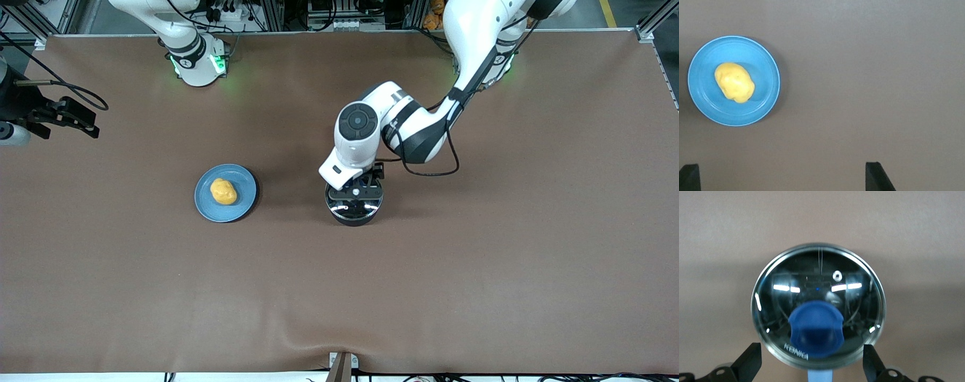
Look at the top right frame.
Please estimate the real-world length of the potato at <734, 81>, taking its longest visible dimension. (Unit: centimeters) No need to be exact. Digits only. 9
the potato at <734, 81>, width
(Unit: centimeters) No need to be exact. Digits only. 6
